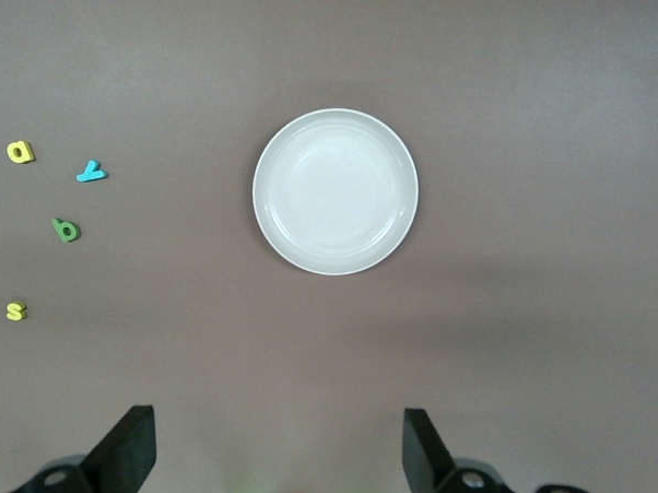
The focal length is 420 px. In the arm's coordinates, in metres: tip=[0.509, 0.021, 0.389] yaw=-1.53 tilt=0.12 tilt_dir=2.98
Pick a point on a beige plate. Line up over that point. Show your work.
Beige plate: pixel (337, 191)
Where the gripper would land: (306, 241)
Offset right in the picture: about 0.039 m
Offset up in the picture: about 0.062 m
Picture right, in the arm's axes = (cos(yaw), sin(yaw)) = (cos(-1.53), sin(-1.53)) = (0.041, -0.999)
Picture up, in the arm's axes = (-sin(yaw), cos(yaw)) = (0.999, 0.041)
Move = offset right * picture right + offset up * picture up = 0.039 * (0.041, -0.999) + 0.062 * (0.999, 0.041) = (0.064, -0.036) m
Target = tip + move = (0.509, 0.021) + (0.064, -0.036) = (0.573, -0.015) m
Distance to move = sqrt(0.064^2 + (-0.036)^2) = 0.073 m
Already lined up (within 0.02 m)? 0.073 >= 0.02, so no
